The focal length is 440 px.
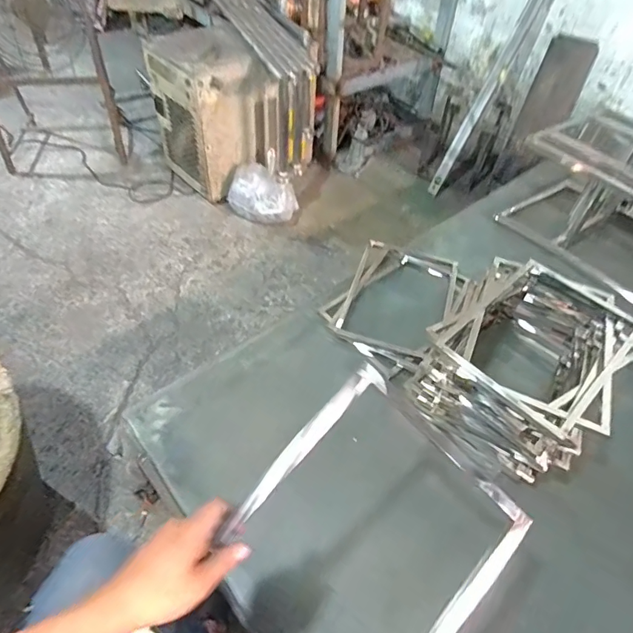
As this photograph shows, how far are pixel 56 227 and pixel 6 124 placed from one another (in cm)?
56.2

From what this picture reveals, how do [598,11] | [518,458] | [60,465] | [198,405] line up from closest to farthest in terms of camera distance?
[518,458]
[198,405]
[60,465]
[598,11]

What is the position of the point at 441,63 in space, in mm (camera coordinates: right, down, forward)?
(545, -1102, 1898)

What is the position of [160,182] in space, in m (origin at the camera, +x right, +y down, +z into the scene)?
(-0.615, -0.527, 1.717)

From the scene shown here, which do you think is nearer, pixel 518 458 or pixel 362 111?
pixel 518 458

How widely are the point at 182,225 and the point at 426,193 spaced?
0.995m

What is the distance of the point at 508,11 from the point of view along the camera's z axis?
162.9 cm

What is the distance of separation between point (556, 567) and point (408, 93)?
2019mm

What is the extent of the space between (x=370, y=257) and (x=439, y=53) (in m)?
1.248

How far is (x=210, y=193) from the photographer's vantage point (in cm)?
160.0

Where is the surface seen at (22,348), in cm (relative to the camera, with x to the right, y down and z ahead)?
(-84.9, 9.2, 125.9)

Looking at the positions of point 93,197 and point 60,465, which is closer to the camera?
point 60,465

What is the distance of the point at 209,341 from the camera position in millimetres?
1298

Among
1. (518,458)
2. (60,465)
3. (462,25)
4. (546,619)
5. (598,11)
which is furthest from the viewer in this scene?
(462,25)

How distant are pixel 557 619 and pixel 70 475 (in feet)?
3.420

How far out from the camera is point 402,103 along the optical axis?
213.3cm

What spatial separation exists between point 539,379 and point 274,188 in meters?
1.024

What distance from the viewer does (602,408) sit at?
0.746 meters

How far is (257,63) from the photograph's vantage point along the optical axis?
55.05 inches

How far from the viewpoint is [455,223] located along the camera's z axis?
4.800 feet

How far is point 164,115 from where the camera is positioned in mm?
1536

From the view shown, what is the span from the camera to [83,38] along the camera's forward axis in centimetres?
145.8

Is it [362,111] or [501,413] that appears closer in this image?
[501,413]
